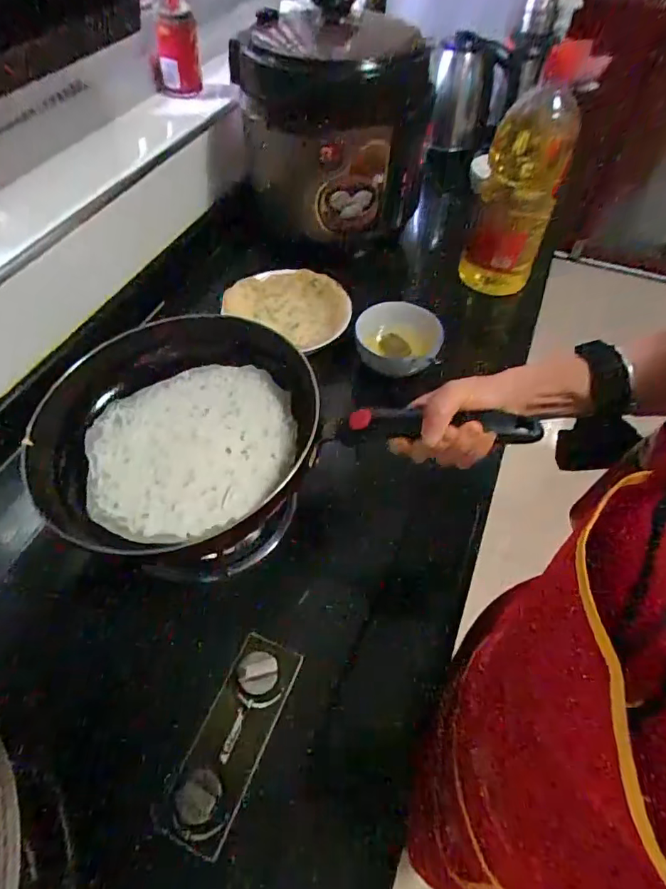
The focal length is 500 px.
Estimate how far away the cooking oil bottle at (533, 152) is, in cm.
82.1
